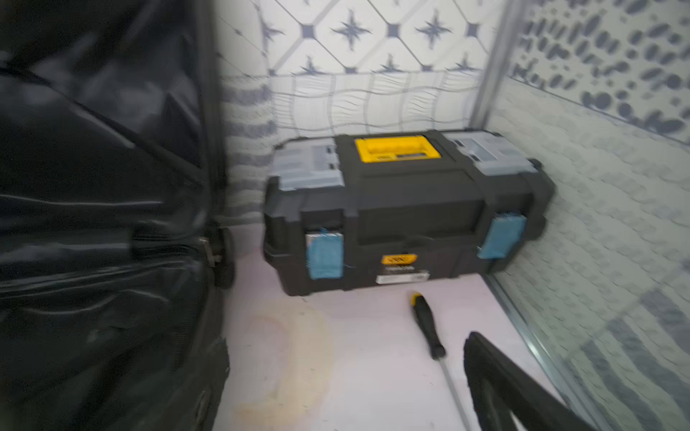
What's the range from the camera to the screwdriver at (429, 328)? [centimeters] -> 33.8 centimeters.
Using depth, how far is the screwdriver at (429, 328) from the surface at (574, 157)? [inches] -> 11.4 inches.
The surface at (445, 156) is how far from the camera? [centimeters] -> 36.1 centimeters.
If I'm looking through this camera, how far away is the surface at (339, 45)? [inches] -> 15.1 inches.
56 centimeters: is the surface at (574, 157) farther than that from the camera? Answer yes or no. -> No.
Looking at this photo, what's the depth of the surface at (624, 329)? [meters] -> 0.284 meters.
